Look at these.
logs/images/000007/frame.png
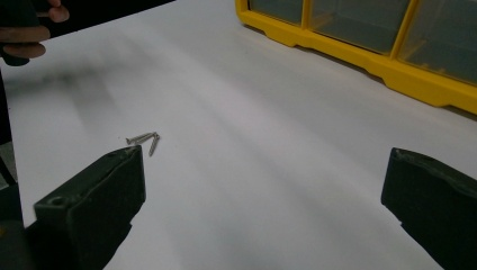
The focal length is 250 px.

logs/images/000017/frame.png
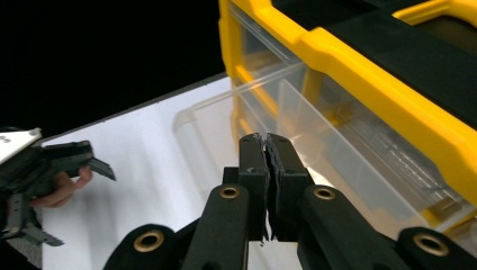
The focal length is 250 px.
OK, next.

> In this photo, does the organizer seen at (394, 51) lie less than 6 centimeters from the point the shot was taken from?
no
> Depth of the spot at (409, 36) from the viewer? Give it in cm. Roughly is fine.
15 centimeters
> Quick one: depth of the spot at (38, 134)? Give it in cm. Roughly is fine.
28 centimeters
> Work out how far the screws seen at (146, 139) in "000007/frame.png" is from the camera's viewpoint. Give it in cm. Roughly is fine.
25 centimeters
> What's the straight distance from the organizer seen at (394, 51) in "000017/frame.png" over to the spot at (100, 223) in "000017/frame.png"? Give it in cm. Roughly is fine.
46 centimeters
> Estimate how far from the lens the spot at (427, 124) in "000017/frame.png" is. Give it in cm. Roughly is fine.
11 centimeters
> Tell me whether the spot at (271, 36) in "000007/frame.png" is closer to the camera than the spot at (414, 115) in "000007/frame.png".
no
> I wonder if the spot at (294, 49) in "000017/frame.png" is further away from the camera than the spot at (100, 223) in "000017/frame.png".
no
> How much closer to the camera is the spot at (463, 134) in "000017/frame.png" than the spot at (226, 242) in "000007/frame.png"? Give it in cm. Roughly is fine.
7 centimeters
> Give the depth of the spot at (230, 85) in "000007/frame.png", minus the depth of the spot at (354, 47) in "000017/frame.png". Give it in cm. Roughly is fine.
16 centimeters
